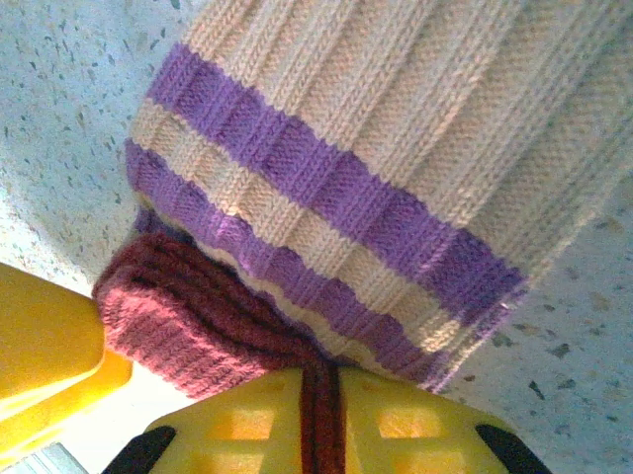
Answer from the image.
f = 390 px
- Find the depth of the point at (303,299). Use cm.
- Around 7.7cm.
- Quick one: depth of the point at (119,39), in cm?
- Around 9.5cm.
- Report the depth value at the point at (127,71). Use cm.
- Around 9.7cm.
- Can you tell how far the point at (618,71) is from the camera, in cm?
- Around 5.2cm.
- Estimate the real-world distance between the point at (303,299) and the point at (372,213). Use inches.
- Around 0.9in.
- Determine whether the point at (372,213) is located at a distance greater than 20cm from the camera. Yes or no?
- No.
